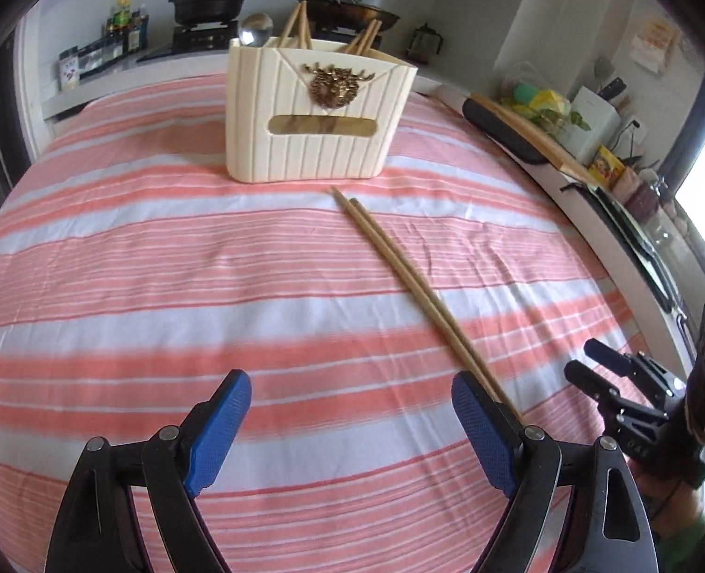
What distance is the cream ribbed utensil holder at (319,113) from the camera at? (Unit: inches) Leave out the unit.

8.0

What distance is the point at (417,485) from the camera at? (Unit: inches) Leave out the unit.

4.9

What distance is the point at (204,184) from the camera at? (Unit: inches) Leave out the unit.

8.8

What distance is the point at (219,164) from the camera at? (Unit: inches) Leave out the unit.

9.7

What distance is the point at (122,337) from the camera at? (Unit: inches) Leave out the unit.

5.2

